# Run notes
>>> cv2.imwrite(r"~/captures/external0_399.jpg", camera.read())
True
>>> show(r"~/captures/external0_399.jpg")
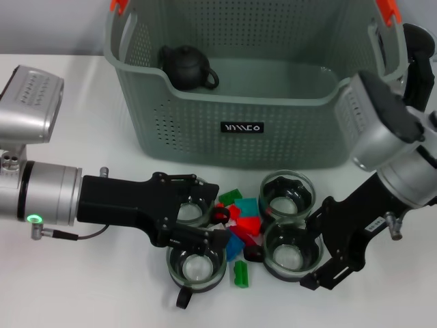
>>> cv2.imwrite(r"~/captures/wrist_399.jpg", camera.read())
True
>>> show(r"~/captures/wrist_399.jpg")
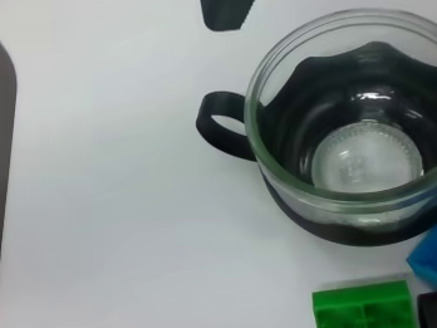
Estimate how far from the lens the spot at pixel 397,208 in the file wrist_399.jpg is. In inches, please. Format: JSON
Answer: {"result_in": 9.6}
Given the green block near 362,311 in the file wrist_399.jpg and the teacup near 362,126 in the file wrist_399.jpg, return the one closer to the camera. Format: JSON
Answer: {"result": "green block"}
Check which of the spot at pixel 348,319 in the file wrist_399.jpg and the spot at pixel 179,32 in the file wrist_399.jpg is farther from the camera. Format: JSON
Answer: {"result": "spot at pixel 179,32 in the file wrist_399.jpg"}
